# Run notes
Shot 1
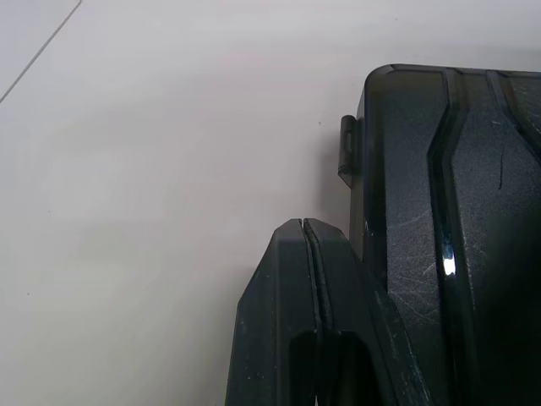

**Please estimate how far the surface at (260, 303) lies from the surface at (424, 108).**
Somewhere around 3.4 inches.

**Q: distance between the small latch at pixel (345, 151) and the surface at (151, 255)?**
It comes to 2.9 inches.

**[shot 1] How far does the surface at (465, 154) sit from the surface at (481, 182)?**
They're about 0.4 inches apart.

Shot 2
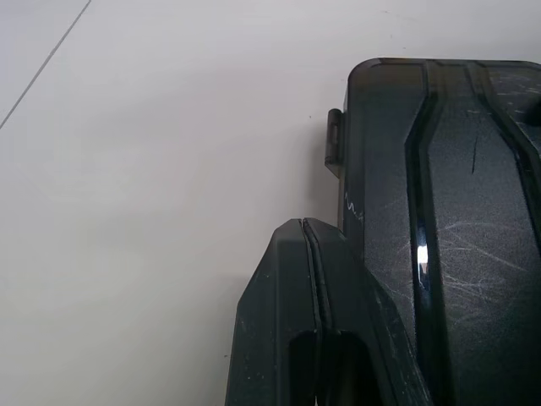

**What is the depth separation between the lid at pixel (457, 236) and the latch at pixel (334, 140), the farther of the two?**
The latch at pixel (334, 140) sits 1.1 inches further back.

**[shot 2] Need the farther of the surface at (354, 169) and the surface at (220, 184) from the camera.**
That's the surface at (220, 184).

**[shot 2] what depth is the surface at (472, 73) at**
About 4.7 inches.

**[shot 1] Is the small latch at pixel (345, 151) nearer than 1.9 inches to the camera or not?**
No.

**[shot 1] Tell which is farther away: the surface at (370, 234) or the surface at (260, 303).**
The surface at (370, 234) is farther.

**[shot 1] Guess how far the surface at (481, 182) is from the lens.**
3.8 inches, roughly.

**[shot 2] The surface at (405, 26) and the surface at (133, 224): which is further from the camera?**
I'd go with the surface at (405, 26).

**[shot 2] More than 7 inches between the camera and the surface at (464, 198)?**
No.

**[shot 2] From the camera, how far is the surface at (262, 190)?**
5.1 inches or so.

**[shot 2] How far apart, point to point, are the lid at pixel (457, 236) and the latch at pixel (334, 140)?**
It's about 2.0 inches.

